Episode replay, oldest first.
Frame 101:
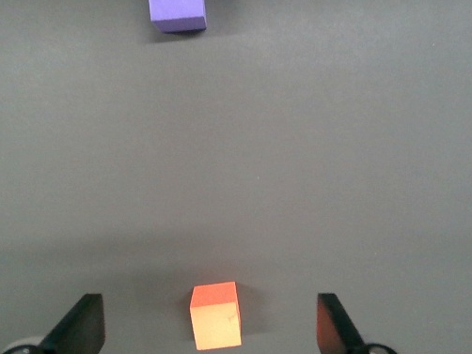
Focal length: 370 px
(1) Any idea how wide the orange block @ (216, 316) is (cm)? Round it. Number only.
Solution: 6
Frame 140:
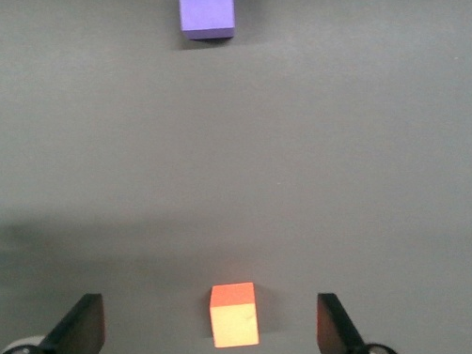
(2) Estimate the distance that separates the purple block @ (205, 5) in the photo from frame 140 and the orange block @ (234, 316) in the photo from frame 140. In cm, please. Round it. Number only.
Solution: 40
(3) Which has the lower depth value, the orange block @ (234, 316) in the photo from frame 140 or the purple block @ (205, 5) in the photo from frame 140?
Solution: purple block
